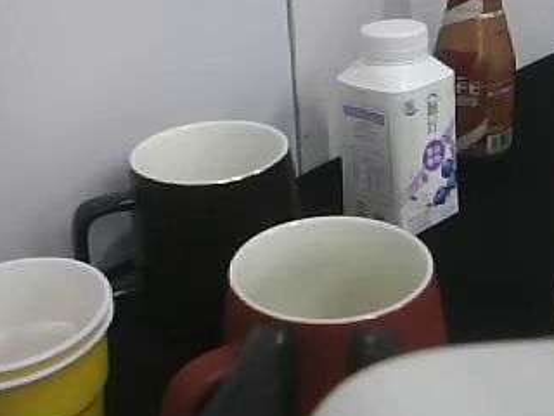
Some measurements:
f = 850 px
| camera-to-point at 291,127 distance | 58.7 centimeters |
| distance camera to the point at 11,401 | 29.4 centimeters |
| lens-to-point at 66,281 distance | 34.1 centimeters |
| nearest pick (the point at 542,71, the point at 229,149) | The point at 229,149 |
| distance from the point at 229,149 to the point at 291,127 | 13.4 centimeters |
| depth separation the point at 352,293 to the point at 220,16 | 16.3 centimeters |
